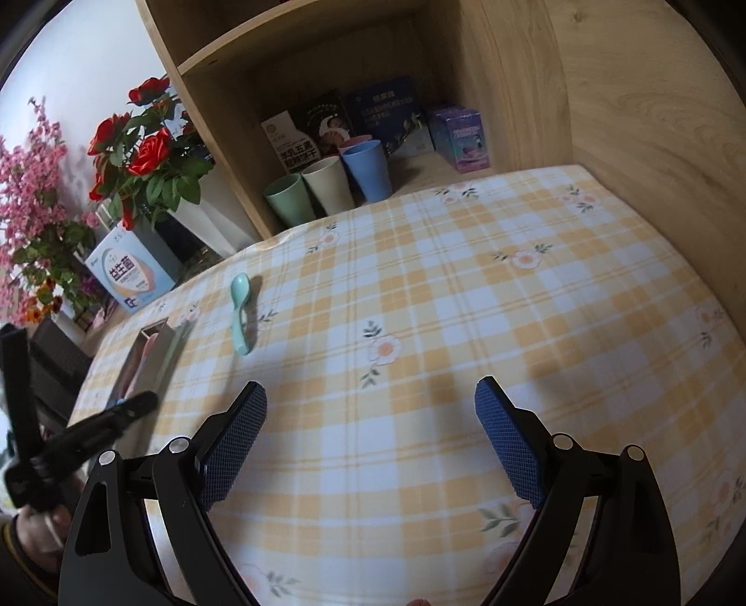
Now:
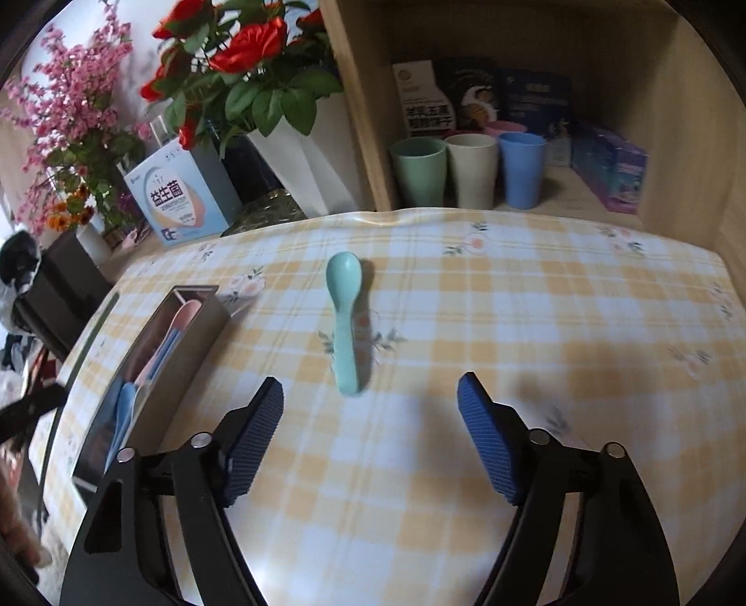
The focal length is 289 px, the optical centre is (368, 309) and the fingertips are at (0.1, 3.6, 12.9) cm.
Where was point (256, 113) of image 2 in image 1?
[165, 197]
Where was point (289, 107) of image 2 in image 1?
[183, 189]
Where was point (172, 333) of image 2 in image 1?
[144, 360]
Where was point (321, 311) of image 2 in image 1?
[231, 314]
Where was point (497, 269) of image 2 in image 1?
[341, 250]
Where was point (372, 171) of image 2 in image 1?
[251, 214]
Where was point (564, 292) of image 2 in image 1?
[389, 247]
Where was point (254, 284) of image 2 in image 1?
[194, 313]
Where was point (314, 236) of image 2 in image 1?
[227, 270]
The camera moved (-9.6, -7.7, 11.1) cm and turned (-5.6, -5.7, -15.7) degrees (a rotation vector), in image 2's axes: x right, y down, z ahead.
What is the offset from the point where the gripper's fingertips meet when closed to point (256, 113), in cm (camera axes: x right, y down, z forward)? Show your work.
Same point in image 1: (165, 197)
Lens distortion: too large to triangulate
Depth by eye ≈ 21.2 cm
Right of the camera ≈ -10.5 cm
Down from the camera ≈ -18.6 cm
From the fingertips = (right, down, depth) − fingertips = (-10.5, -18.6, 21.2) − (0.1, 3.6, 12.9) = (-10.6, -22.2, 8.3) cm
If I closed now, would that point be between the fingertips? no
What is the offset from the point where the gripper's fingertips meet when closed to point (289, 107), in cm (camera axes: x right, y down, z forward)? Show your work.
Same point in image 1: (183, 189)
Lens distortion: too large to triangulate
Depth by eye ≈ 20.3 cm
Right of the camera ≈ -6.9 cm
Down from the camera ≈ -17.9 cm
From the fingertips = (right, down, depth) − fingertips = (-6.9, -17.9, 20.3) − (0.1, 3.6, 12.9) = (-7.0, -21.5, 7.4) cm
If I closed now, would that point be between the fingertips? no
